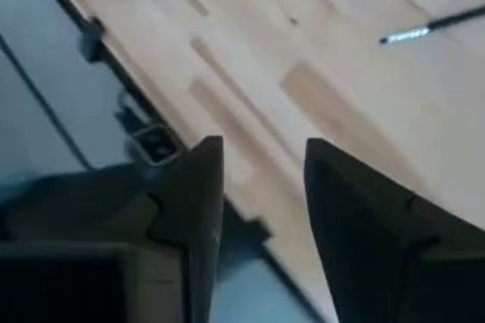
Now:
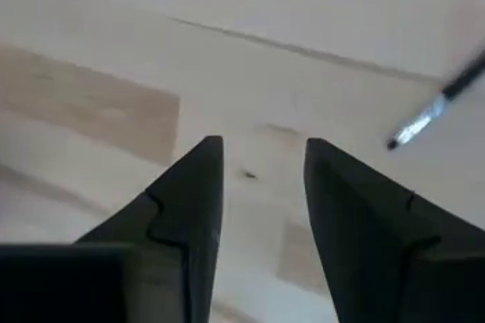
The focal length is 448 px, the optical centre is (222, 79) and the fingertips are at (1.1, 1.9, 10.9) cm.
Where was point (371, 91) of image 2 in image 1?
[388, 4]
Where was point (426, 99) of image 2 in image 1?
[416, 23]
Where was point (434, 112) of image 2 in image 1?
[416, 33]
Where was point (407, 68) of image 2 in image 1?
out of view
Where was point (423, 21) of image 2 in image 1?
out of view
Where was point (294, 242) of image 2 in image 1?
[299, 72]
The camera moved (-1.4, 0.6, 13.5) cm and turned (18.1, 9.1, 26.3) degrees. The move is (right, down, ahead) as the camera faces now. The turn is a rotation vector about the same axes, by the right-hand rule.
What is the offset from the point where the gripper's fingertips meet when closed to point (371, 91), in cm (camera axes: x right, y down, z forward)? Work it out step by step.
Match in image 1: (388, 4)
Lens distortion: small
With the camera's turn undone = (388, 4) rotated by (-18.1, -9.1, -26.3) degrees = (294, 96)
Shift in x = 294 - 371 = -77 px
Pixels from centre = 294 - 222 = 72 px
Depth = (focal length * move right - pixels from centre * move ahead) / shift = (448 * (-1.4) - 72 * 13.5) / (-77) = (-627.2 - 972) / (-77) = -1599.2 / (-77) = 20.8 cm
Right of the camera = (x - centre x) * depth / focal length = (371 - 222) * 20.8 / 448 = 6.9 cm
Down from the camera = (y - centre y) * depth / focal length = (91 - 79) * 20.8 / 448 = 0.6 cm
From the fingertips = (right, down, depth) - fingertips = (6.9, 0.6, 20.8) - (1.1, 1.9, 10.9) = (5.8, -1.3, 9.9) cm
Between the fingers? no
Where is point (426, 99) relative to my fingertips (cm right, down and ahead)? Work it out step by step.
Match in image 1: (416, 23)
Lens distortion: small
With the camera's turn undone = (416, 23) rotated by (-18.1, -9.1, -26.3) degrees = (325, 100)
Shift in x = 325 - 426 = -101 px
Pixels from centre = 325 - 222 = 103 px
Depth = (focal length * move right - pixels from centre * move ahead) / shift = (448 * (-1.4) - 103 * 13.5) / (-101) = (-627.2 - 1390.5) / (-101) = -2017.7 / (-101) = 20.0 cm
Right of the camera = (x - centre x) * depth / focal length = (426 - 222) * 20.0 / 448 = 9.1 cm
Down from the camera = (y - centre y) * depth / focal length = (99 - 79) * 20.0 / 448 = 0.9 cm
From the fingertips = (right, down, depth) - fingertips = (9.1, 0.9, 20.0) - (1.1, 1.9, 10.9) = (8.0, -1.0, 9.1) cm
Between the fingers? no
